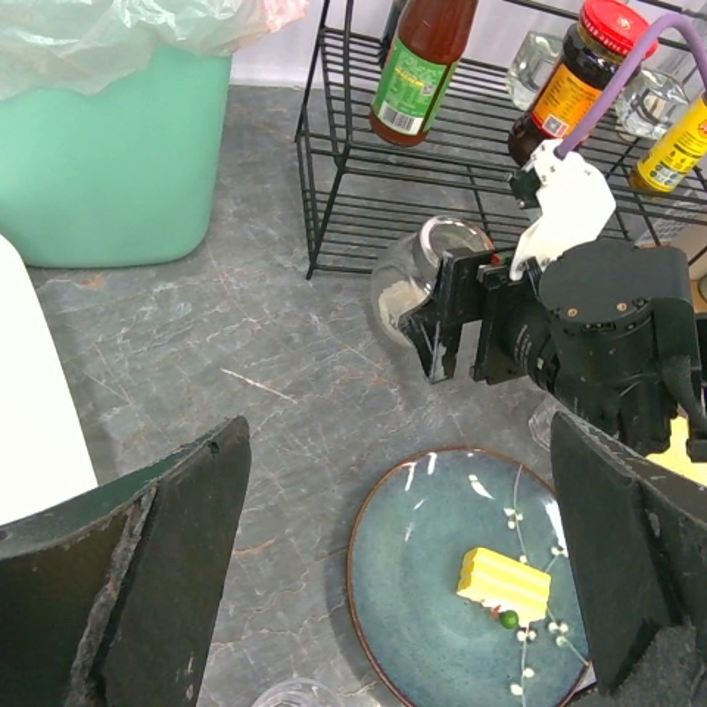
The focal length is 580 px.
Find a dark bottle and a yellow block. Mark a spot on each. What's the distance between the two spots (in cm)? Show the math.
Dark bottle: at (429, 44), depth ≈ 41.1 cm
Yellow block: at (494, 581), depth ≈ 43.6 cm
Difference in the image plane ≈ 39.7 cm
Depth difference = 43.6 - 41.1 = 2.5 cm
Straight-line distance = √(difference in the image plane² + depth difference²) = √(39.7² + 2.5²) = 39.8 cm
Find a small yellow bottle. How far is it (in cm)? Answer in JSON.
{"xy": [690, 139], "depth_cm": 51.6}
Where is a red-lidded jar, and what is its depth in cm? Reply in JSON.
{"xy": [609, 28], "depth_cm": 42.2}
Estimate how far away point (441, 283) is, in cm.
37.6
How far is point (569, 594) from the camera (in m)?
0.47
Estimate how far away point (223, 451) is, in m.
0.13
